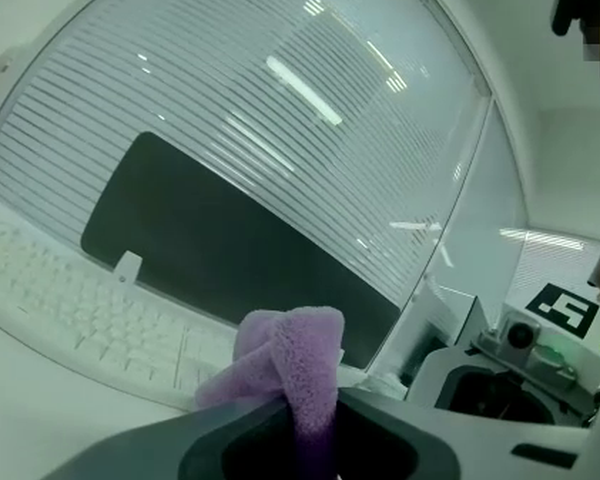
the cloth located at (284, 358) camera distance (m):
0.085
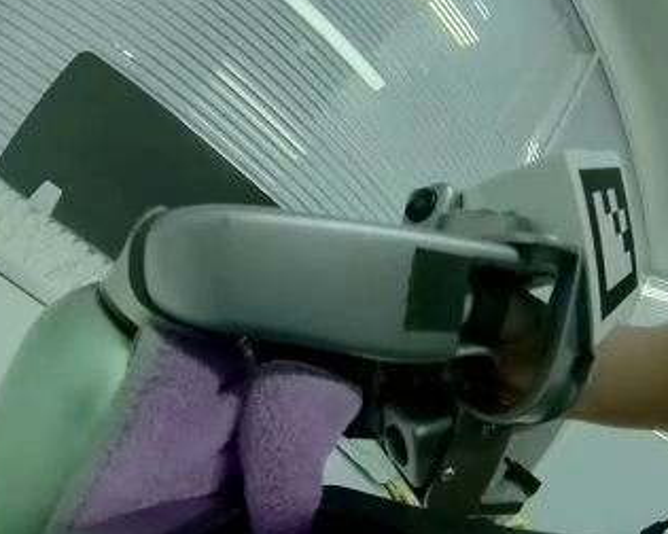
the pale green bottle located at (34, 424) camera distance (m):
0.053
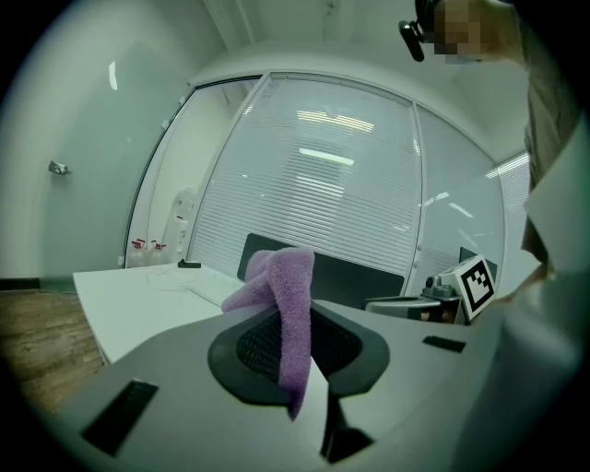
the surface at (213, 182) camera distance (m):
0.751
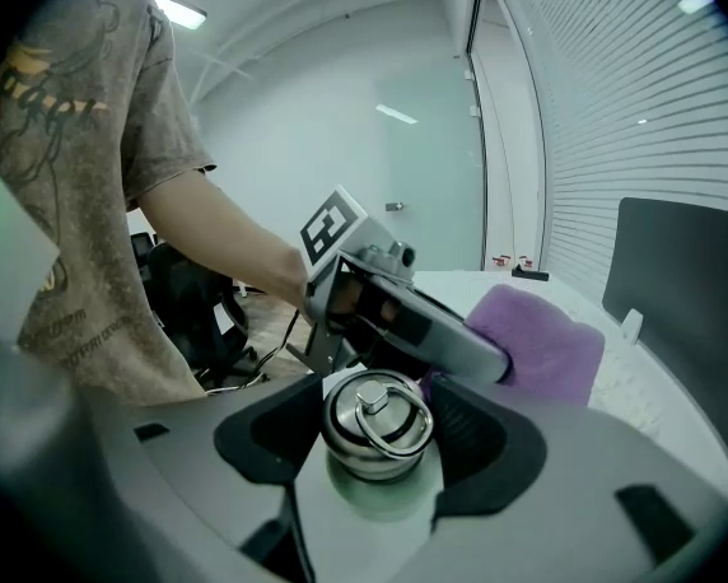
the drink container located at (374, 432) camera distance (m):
0.083
